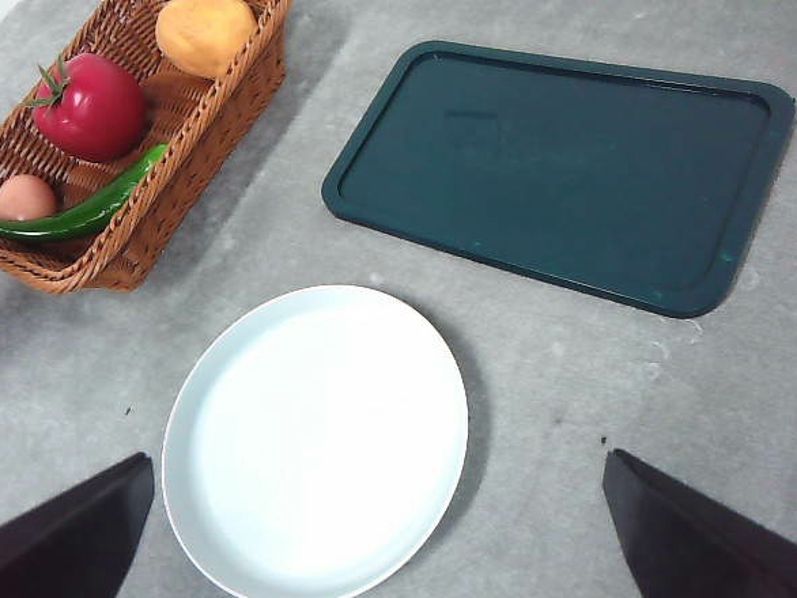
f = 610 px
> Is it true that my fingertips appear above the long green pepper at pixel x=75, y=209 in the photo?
No.
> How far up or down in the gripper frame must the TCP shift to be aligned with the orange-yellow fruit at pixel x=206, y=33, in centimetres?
Shift 10.9 cm up.
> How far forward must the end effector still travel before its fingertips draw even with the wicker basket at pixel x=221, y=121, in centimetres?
37.9 cm forward.
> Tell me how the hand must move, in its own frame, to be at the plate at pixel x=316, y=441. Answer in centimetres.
It's 3.7 cm left, 12.1 cm down and 20.4 cm forward in the gripper's frame.
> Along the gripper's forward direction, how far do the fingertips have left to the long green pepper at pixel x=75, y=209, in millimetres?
Approximately 351 mm.
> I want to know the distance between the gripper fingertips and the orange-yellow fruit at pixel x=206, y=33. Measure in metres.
Looks like 0.442 m.
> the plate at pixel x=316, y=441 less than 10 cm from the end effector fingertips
no
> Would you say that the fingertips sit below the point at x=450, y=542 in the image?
No.
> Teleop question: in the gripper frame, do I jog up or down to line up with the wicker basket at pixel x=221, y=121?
It's up.
